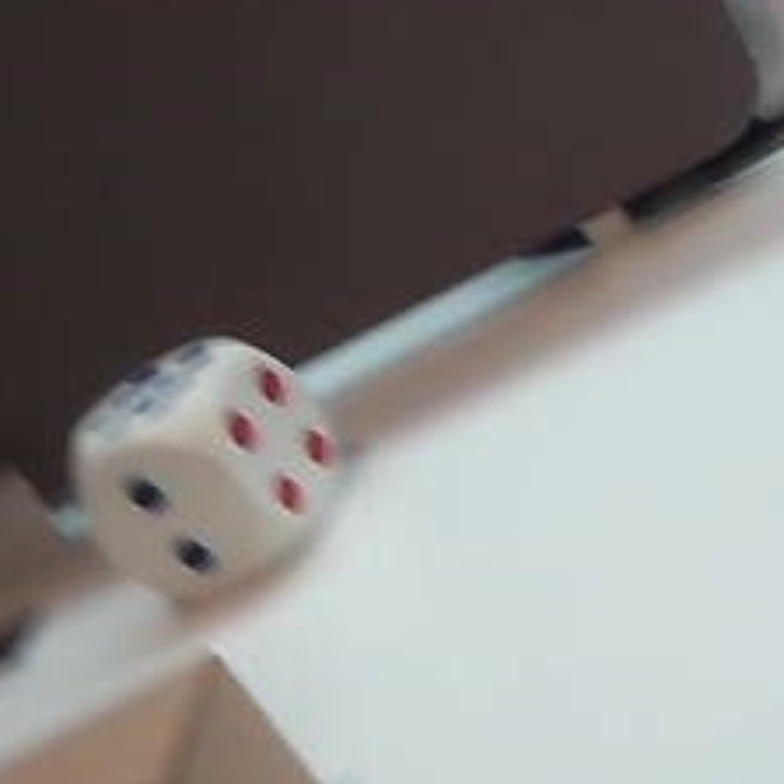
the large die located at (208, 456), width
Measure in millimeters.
It measures about 110 millimeters.
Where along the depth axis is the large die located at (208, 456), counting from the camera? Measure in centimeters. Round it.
64 centimeters or so.
